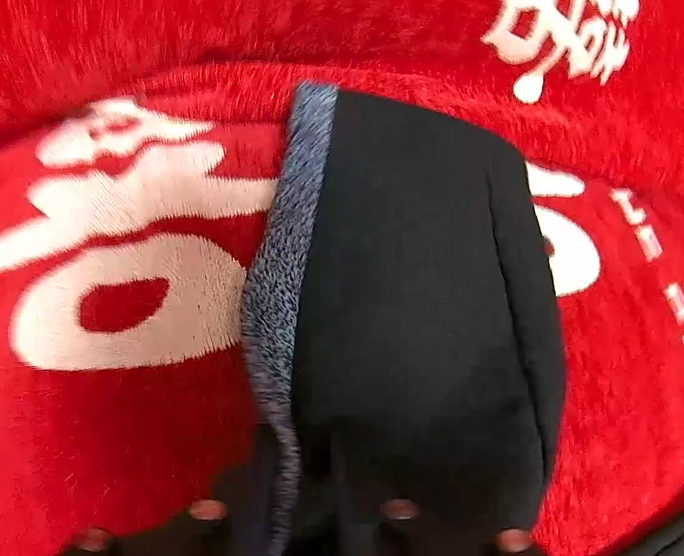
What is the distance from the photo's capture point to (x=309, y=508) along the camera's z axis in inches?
3.79

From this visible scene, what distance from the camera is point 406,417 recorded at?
0.399 ft

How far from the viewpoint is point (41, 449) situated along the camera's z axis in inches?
3.67

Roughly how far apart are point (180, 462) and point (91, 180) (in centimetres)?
13.6

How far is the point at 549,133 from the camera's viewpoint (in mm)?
236

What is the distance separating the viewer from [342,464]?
93 mm

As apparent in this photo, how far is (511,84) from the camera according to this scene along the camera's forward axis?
0.242 m

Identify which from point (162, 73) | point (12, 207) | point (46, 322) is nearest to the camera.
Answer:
point (46, 322)

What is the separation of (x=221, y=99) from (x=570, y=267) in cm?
20.2

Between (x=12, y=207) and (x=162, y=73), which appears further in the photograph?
(x=162, y=73)

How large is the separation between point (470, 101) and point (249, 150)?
15.3cm

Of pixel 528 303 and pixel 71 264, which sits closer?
pixel 71 264

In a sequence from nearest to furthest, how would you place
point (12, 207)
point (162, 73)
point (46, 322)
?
1. point (46, 322)
2. point (12, 207)
3. point (162, 73)

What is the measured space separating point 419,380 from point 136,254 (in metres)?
0.116

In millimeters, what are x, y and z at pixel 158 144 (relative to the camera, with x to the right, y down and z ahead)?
(-86, -69, 165)

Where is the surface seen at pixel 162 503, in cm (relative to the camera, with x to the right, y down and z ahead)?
(-5.6, 6.9, 9.5)

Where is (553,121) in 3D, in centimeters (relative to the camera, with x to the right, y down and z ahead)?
(16.1, -12.5, 24.1)

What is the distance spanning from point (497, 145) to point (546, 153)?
0.197 feet

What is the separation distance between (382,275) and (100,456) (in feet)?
0.396

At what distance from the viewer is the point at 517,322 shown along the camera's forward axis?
0.149 meters

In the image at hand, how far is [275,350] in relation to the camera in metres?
0.121

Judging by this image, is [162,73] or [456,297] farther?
[162,73]

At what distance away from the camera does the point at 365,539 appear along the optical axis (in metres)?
0.065
